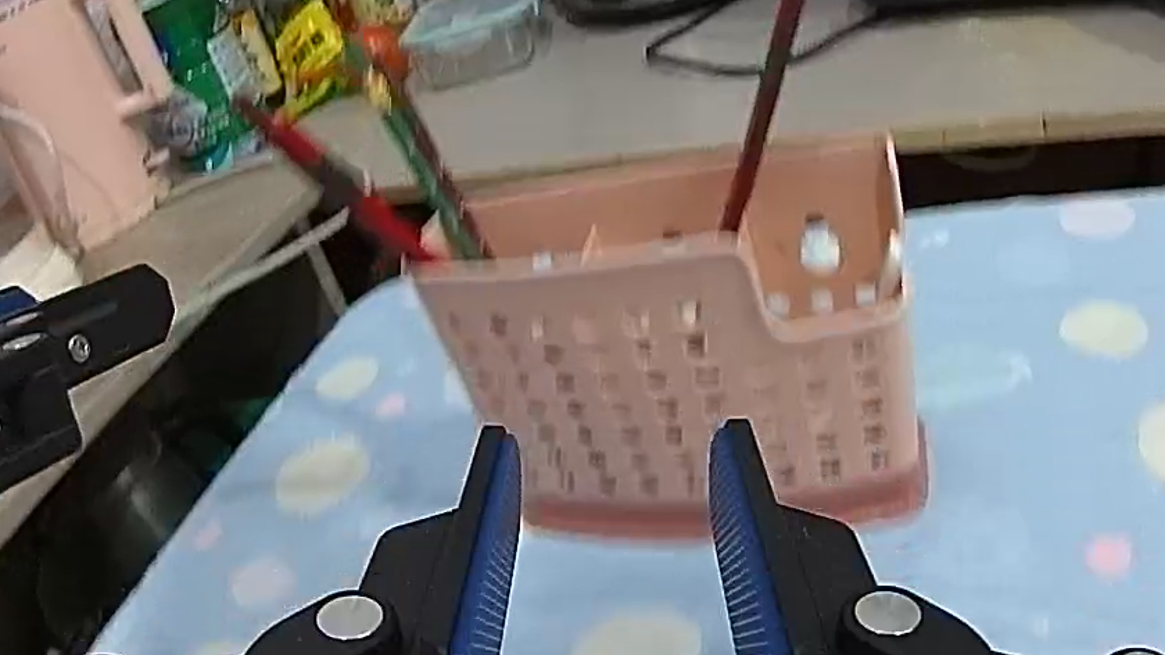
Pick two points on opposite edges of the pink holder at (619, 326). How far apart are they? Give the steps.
Actual size ≈ 15.8 cm
Edges: (650, 164), (686, 536)
Size in the image = √((686 - 650)² + (536 - 164)²) = 374 px
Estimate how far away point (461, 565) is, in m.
0.090
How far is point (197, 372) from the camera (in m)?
0.721
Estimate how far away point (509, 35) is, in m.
0.855
